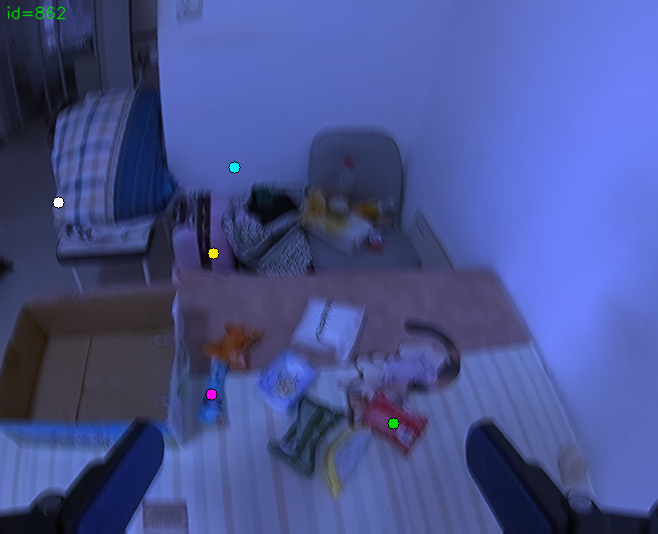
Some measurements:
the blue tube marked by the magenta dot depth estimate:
55.1 centimeters
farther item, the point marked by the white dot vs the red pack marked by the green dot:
The point marked by the white dot
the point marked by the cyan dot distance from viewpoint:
141.0 centimeters
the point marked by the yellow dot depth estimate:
129.7 centimeters
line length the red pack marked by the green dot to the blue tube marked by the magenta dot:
30.9 centimeters
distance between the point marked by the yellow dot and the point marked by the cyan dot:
38.2 centimeters
